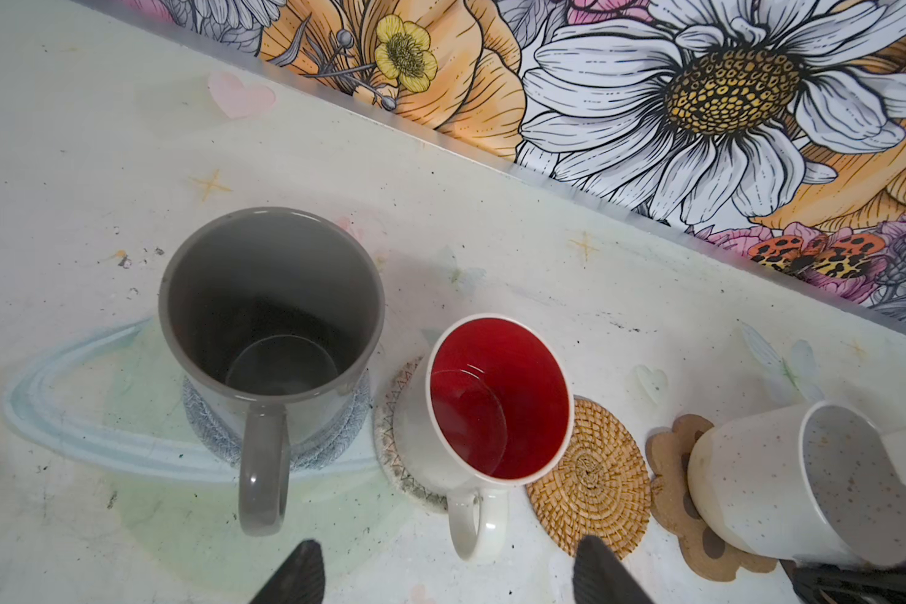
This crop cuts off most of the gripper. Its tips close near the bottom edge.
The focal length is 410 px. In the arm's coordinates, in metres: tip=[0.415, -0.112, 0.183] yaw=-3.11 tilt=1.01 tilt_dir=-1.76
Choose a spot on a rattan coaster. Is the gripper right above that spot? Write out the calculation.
Rattan coaster: at (591, 496)
Going straight down, the gripper lands at: (351, 572)
Gap right in the picture ≈ 0.165 m
Gap up in the picture ≈ 0.044 m
Picture right, in the arm's axes = (cos(yaw), sin(yaw)) = (cos(-3.11), sin(-3.11)) = (-1.000, -0.032)
Picture up, in the arm's axes = (-sin(yaw), cos(yaw)) = (0.032, -1.000)
Move = gap right × picture right + gap up × picture up = 0.165 × (-1.000, -0.032) + 0.044 × (0.032, -1.000) = (-0.164, -0.049) m
Target = tip + move = (0.415, -0.112) + (-0.164, -0.049) = (0.251, -0.161) m
Distance to move = √((-0.164)² + (-0.049)²) = 0.171 m
Lined up (within 0.02 m)? 0.171 ≥ 0.02, so no
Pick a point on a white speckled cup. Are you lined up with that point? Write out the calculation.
White speckled cup: at (800, 491)
Going straight down, the gripper lands at: (351, 572)
Gap right in the picture ≈ 0.243 m
Gap up in the picture ≈ 0.036 m
Picture right, in the arm's axes = (cos(yaw), sin(yaw)) = (cos(-3.11), sin(-3.11)) = (-1.000, -0.032)
Picture up, in the arm's axes = (-sin(yaw), cos(yaw)) = (0.032, -1.000)
Move = gap right × picture right + gap up × picture up = 0.243 × (-1.000, -0.032) + 0.036 × (0.032, -1.000) = (-0.242, -0.044) m
Target = tip + move = (0.415, -0.112) + (-0.242, -0.044) = (0.173, -0.156) m
Distance to move = √((-0.242)² + (-0.044)²) = 0.246 m
Lined up (within 0.02 m)? 0.246 ≥ 0.02, so no
